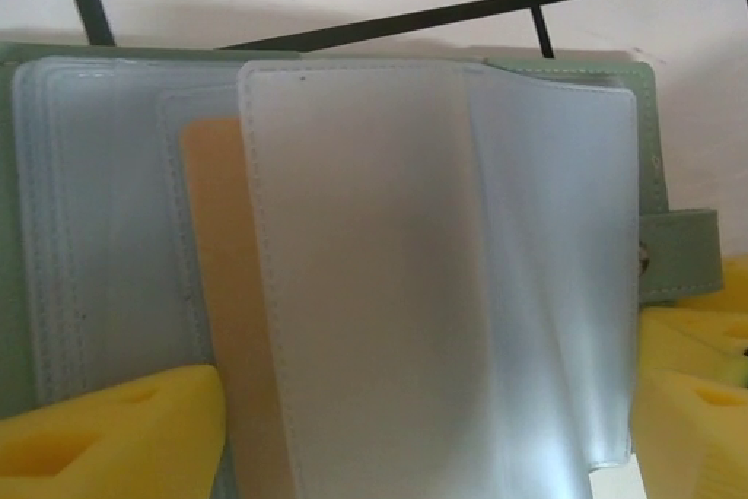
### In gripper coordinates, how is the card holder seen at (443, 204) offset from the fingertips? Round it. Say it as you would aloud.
zero centimetres to the right, two centimetres up and three centimetres forward

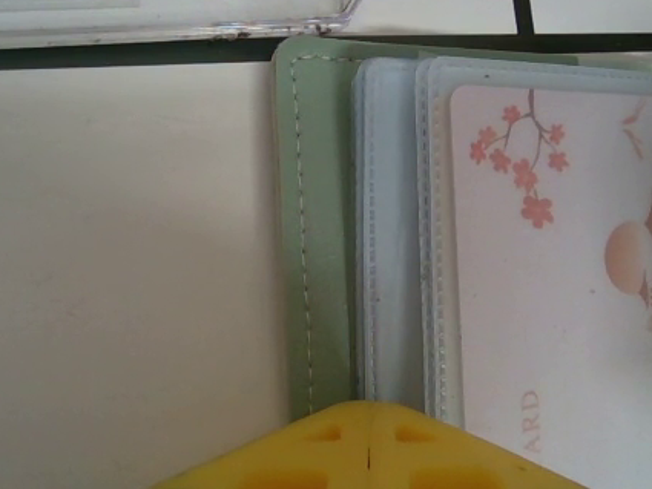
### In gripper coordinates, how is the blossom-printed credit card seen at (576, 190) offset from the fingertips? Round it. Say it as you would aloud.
three centimetres to the right, three centimetres up and two centimetres forward

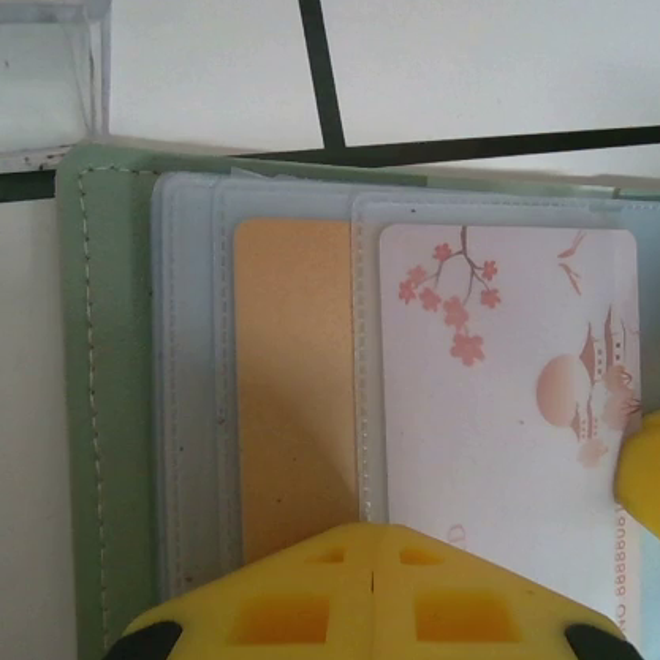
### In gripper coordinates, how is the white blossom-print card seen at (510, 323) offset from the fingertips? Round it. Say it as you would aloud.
two centimetres to the right, three centimetres up and three centimetres forward

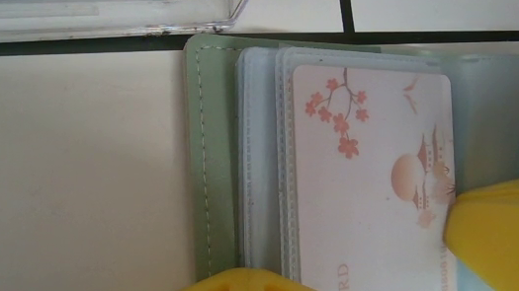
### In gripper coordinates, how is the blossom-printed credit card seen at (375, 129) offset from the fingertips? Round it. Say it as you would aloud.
three centimetres to the right, three centimetres up and three centimetres forward

